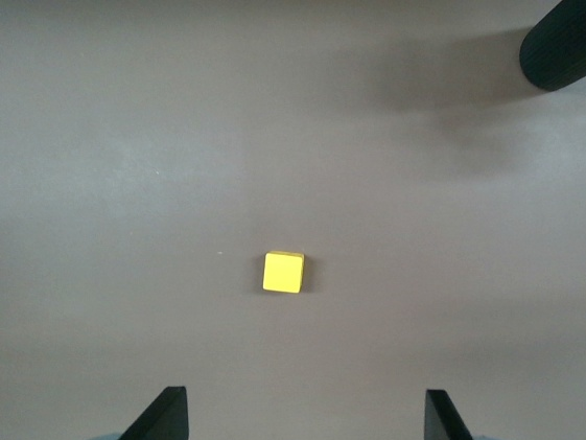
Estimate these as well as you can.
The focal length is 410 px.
What is the lateral distance, with direction, from the gripper tips to the small bright yellow block near <284, 267>? Report lengths in centimeters. Positive means left.
=> +5.5
Looking down the gripper's axis, how far ahead of the tips is the small bright yellow block near <284, 267>? Report lengths in centimeters.
=> 38.2
